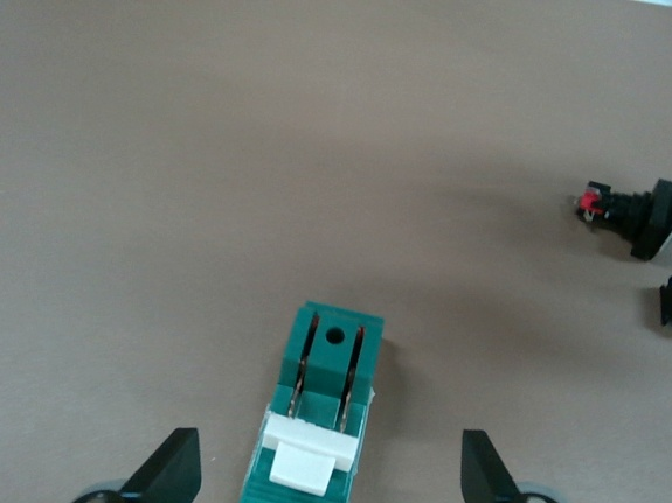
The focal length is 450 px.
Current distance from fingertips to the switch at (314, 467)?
14 mm
